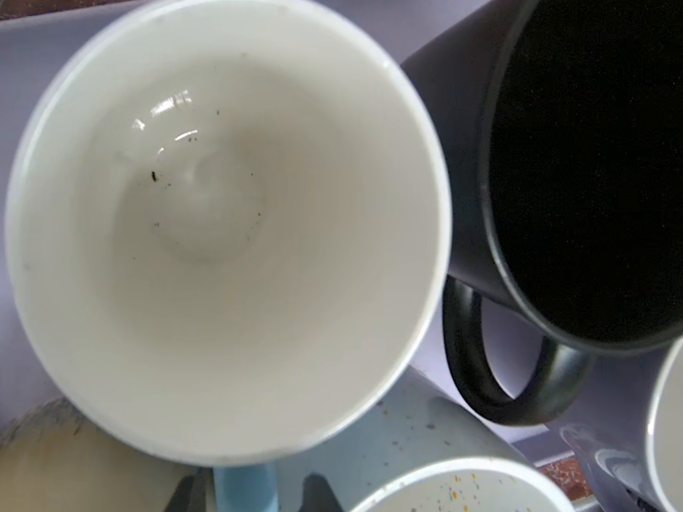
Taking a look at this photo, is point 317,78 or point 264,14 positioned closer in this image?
point 264,14

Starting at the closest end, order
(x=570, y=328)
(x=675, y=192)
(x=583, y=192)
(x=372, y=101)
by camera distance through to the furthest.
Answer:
(x=372, y=101) → (x=570, y=328) → (x=675, y=192) → (x=583, y=192)

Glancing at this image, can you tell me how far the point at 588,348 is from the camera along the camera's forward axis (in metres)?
0.12

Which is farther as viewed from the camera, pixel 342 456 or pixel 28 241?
pixel 342 456

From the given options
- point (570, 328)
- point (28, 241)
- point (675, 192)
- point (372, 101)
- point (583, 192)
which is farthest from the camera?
point (583, 192)

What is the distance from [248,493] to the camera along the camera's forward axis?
0.10 m

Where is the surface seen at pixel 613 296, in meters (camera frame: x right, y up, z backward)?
(0.072, -0.010, -0.140)

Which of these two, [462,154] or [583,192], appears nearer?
[462,154]

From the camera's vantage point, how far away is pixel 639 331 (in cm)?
12.6

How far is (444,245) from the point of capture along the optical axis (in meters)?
0.09

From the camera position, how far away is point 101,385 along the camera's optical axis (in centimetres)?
7.9

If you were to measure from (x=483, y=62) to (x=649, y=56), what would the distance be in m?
0.07

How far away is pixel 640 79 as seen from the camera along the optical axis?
5.84 inches

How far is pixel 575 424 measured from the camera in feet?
0.59

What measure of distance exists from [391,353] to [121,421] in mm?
55

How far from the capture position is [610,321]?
13.0 centimetres

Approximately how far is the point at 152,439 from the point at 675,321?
0.412ft

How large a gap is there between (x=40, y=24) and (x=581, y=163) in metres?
0.19

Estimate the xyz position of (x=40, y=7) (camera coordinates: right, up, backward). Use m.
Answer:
(-0.110, 0.085, -0.144)

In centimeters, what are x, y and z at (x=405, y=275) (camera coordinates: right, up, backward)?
(1.3, -0.4, -10.1)

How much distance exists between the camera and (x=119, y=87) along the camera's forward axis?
8.2 cm
